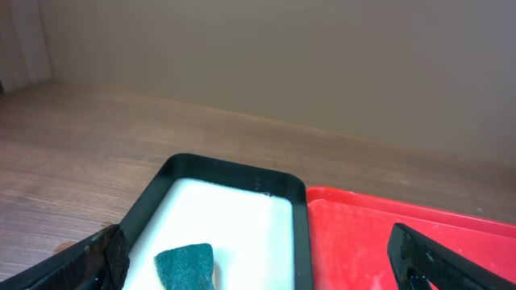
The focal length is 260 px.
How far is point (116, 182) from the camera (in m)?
0.356
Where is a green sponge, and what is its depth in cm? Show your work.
Position in the image: (185, 262)
Opposite edges: (156, 267), (213, 266)
Span in the image = √((213 − 156)² + (267 − 266)²) = 57 px
Physical span ≈ 5.0 cm
Depth = focal length × physical span ÷ span in the image = 260 × 5.0 ÷ 57 = 22.8 cm
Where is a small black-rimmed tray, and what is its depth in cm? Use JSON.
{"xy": [228, 205], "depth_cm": 34.9}
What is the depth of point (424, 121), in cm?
60.0
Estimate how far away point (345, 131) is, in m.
0.630
